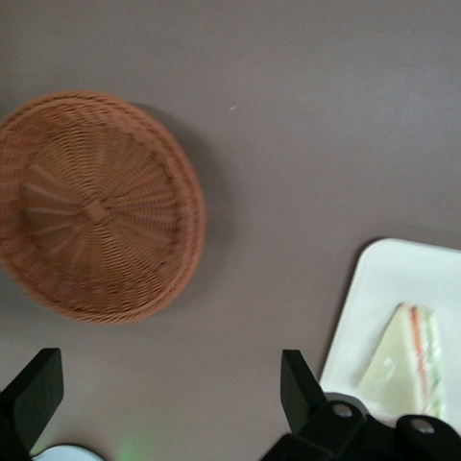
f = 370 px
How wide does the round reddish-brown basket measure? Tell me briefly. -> Around 287mm, I'd say.
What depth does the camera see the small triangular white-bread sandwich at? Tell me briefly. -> Roughly 517mm.
